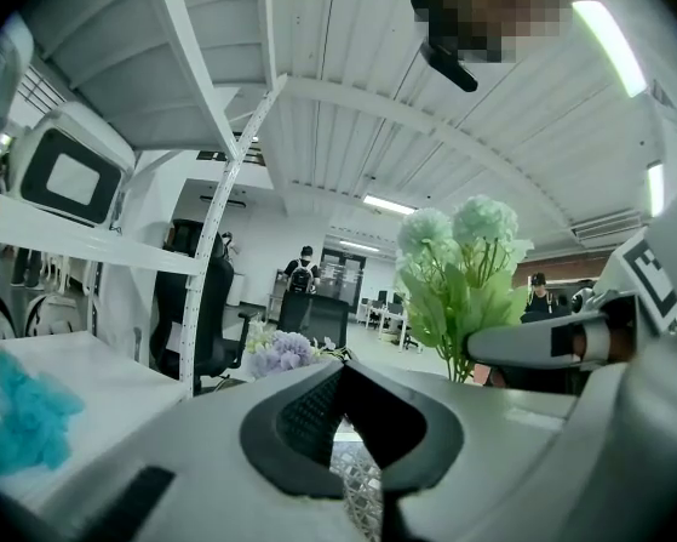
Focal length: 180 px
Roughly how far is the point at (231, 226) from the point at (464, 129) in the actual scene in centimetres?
442 centimeters
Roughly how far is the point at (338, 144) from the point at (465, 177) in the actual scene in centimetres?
190 centimeters
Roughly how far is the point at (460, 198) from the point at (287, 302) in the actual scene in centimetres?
319 centimeters
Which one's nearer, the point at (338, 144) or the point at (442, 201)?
the point at (338, 144)
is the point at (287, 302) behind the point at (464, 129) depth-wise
no
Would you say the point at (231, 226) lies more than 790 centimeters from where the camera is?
no
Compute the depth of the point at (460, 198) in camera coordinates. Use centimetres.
269 centimeters
